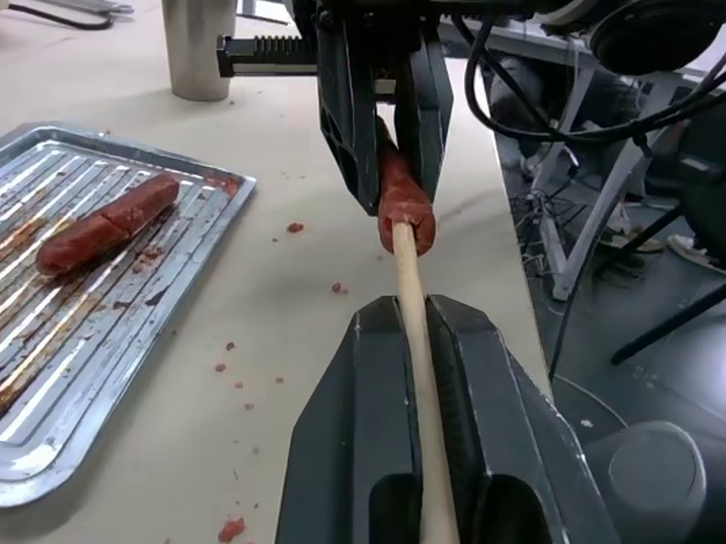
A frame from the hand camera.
* **camera range to the spot at pixel (519, 395) (centimeters):** 6.8
* **the spot at pixel (684, 508) distance from viewpoint (centimeters):** 33.3
* **the spot at pixel (200, 510) depth value (centimeters):** 16.1
